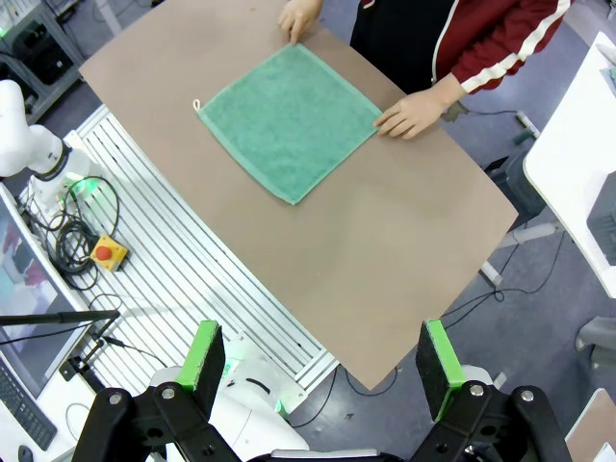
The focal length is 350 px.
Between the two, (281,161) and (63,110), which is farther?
(63,110)

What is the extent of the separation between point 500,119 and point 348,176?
165.0 cm

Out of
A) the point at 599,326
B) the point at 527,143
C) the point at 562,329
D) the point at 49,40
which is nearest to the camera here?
the point at 49,40

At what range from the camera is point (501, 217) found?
81.6 centimetres

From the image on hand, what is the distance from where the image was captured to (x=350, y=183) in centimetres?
79.7

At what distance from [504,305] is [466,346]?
0.33m

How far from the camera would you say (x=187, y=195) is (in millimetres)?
767

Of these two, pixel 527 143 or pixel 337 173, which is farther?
pixel 527 143

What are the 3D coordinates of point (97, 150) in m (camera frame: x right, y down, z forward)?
(-0.648, -0.268, 0.912)

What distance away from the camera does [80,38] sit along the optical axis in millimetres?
1757

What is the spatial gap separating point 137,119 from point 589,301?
2563 millimetres

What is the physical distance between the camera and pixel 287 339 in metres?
0.87

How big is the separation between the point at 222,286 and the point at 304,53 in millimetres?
653

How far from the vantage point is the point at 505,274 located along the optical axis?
172.3cm

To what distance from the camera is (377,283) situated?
76.6 centimetres

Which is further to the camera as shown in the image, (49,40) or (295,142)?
(49,40)

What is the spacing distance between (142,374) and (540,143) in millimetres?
1330

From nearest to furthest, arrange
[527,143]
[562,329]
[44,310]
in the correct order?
1. [44,310]
2. [562,329]
3. [527,143]

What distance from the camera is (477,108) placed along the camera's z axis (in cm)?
186.6

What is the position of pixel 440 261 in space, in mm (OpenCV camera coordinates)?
(309, 55, 784)

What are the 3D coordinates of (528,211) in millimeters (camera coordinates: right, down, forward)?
(983, -120, 1345)

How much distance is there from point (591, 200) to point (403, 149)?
2.264 ft

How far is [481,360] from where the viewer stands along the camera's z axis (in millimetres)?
1647
